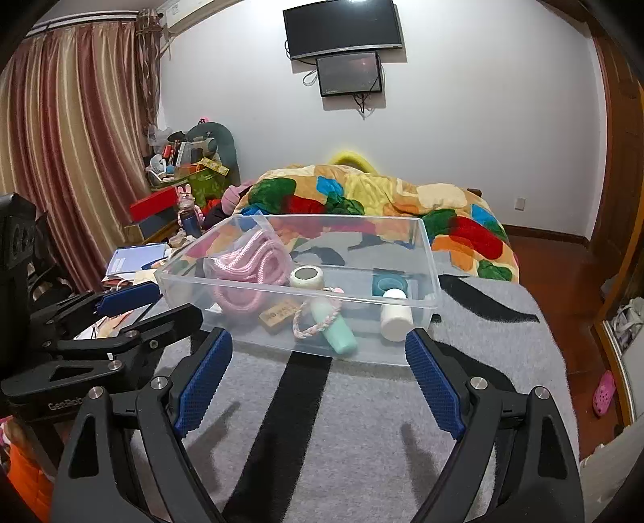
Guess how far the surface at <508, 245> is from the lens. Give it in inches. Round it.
21 inches, roughly.

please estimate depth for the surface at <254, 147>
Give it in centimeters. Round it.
172 centimeters from the camera.

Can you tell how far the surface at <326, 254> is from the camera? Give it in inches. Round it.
That's 13 inches.

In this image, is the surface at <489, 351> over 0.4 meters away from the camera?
no

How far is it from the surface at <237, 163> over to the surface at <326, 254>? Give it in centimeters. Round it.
184 centimeters

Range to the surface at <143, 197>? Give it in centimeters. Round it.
I'd estimate 155 centimeters.

